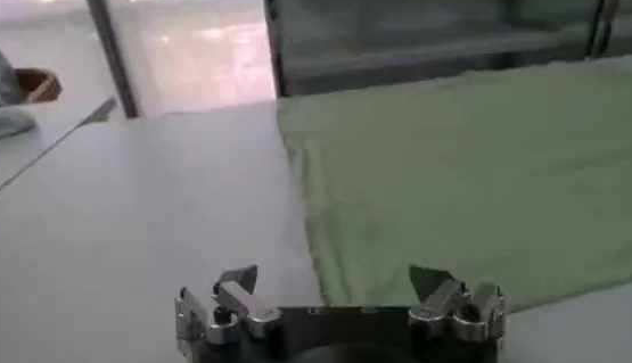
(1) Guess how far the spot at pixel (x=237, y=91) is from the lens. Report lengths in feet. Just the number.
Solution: 5.6
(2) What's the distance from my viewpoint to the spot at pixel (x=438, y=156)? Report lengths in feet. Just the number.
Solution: 1.3
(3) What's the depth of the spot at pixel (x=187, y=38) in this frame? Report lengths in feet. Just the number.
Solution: 5.2
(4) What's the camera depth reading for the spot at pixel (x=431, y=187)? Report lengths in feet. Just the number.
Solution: 1.2
